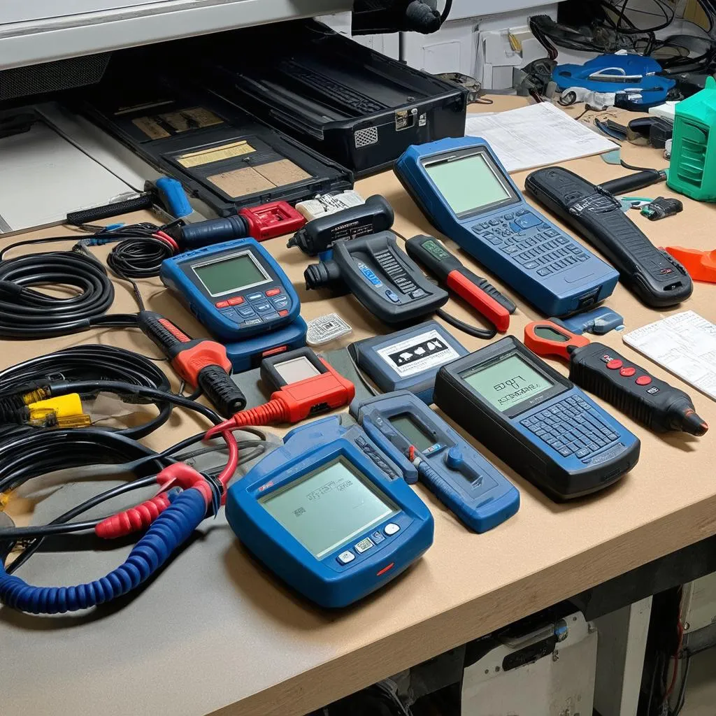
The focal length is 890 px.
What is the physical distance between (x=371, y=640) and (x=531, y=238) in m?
0.60

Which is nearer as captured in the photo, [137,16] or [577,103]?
[137,16]

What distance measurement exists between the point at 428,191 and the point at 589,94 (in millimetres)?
601

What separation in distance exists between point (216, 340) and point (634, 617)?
592 millimetres

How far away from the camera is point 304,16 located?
1.41 m

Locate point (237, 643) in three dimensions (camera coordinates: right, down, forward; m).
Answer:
(-0.09, 0.21, 0.67)

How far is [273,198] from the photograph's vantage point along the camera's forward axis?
4.03 feet

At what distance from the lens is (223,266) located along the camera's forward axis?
3.37 ft

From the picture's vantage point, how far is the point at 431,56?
76.5 inches

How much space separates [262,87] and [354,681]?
1048mm

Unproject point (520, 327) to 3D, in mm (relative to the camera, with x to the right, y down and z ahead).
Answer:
(186, -35, 1026)

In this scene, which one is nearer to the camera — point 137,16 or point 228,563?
point 228,563

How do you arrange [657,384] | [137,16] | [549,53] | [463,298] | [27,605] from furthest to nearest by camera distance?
[549,53], [137,16], [463,298], [657,384], [27,605]

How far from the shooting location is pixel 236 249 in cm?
104

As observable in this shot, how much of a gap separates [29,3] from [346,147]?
471 millimetres

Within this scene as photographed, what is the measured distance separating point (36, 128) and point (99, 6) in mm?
318

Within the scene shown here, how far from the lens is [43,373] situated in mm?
914

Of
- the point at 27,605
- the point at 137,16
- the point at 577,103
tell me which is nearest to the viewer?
the point at 27,605

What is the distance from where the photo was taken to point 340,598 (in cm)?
68

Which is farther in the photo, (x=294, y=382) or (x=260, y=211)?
(x=260, y=211)

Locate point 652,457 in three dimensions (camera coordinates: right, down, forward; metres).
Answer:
(0.28, 0.09, 0.85)

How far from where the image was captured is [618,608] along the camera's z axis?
104 centimetres

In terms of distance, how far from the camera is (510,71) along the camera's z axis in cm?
201
